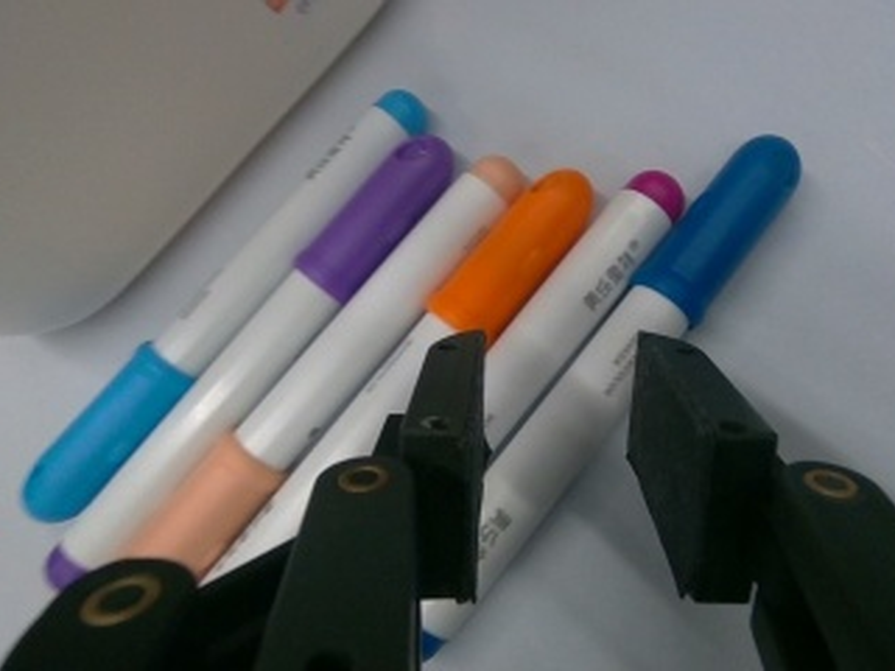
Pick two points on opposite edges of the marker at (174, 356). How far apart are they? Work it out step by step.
Real size ≈ 13.5 cm
Edges: (32, 516), (409, 95)
Apparent size = √((409 − 32)² + (516 − 95)²) = 565 px
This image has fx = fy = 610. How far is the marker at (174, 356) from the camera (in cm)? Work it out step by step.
Distance = focal length × real size / apparent size = 610 × 13.5 / 565 = 14.6 cm
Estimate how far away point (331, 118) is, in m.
0.173
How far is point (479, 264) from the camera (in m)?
0.137
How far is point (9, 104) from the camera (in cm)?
11.1
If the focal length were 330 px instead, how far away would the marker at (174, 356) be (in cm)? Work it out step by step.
Distance = focal length × real size / apparent size = 330 × 13.5 / 565 = 7.9 cm
